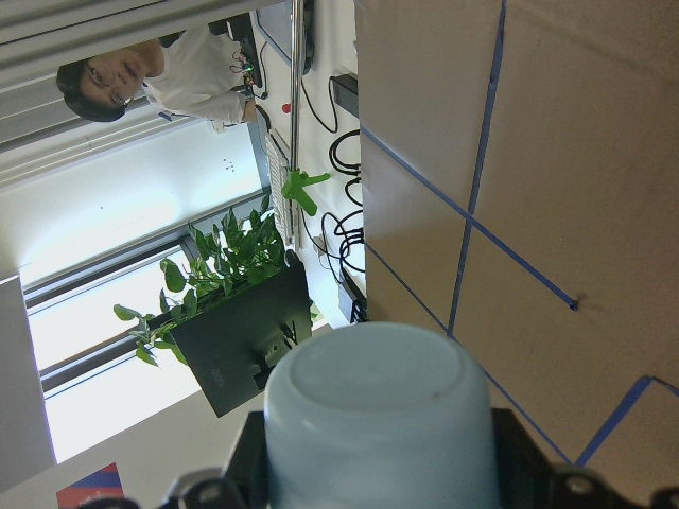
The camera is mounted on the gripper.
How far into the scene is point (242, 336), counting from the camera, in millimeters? 1143 millimeters.
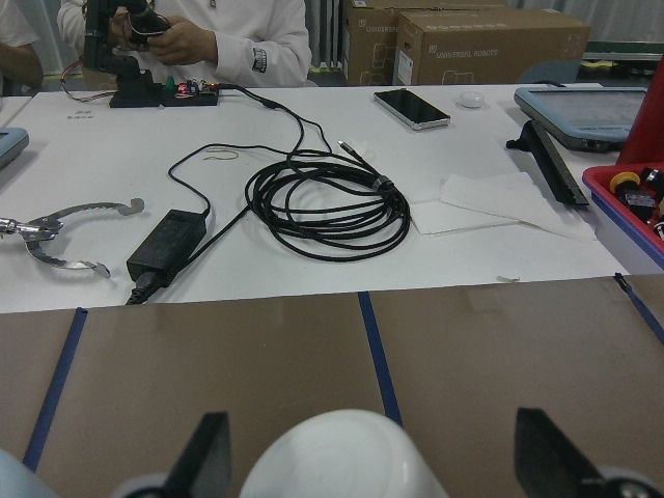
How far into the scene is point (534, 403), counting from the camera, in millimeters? 349 millimeters.
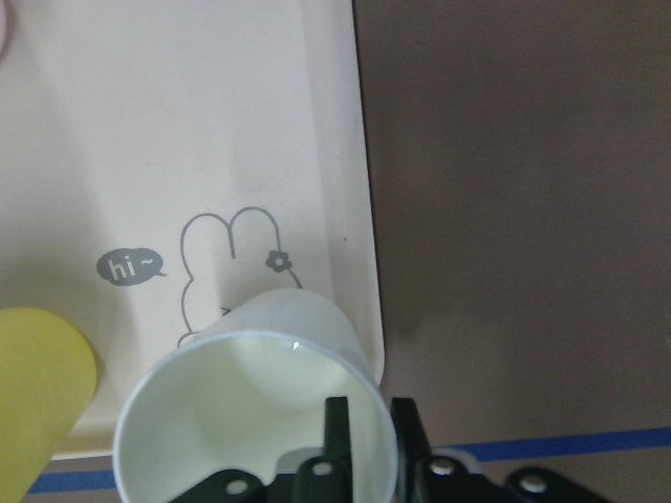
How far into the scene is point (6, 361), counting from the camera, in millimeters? 161 millimeters.
